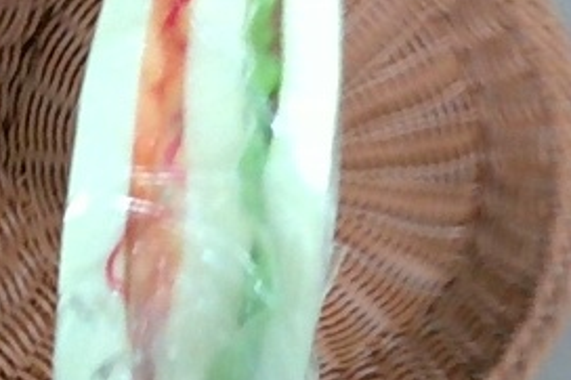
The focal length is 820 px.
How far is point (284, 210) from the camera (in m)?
0.130
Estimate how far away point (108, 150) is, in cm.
13.2
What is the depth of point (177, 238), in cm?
12.5
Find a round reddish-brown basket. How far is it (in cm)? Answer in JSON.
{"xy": [473, 116], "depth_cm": 35.4}
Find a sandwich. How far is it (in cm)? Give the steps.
Pixel: (194, 284)
Endpoints: (62, 255), (330, 273)
Size in pixels = √((330 - 62)² + (273 - 255)²) = 269 px
Real size ≈ 4.2 cm
Depth = focal length · real size / size in pixels = 820 · 4.2 / 269 = 12.8 cm
